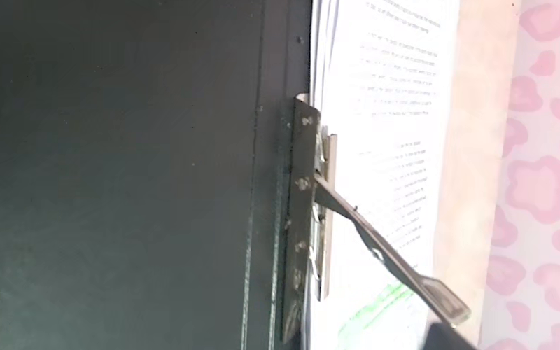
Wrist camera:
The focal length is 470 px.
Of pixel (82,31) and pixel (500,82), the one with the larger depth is pixel (500,82).
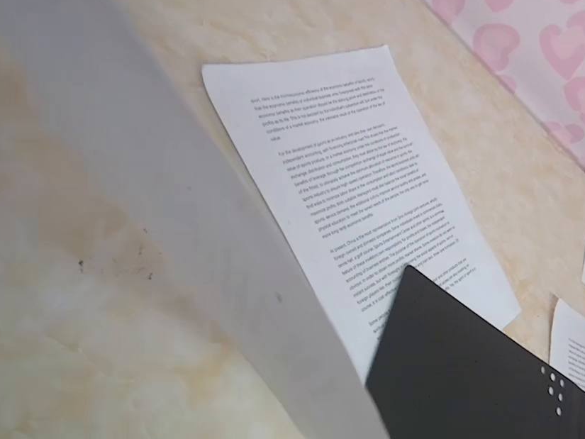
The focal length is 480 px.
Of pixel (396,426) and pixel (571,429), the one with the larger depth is pixel (571,429).
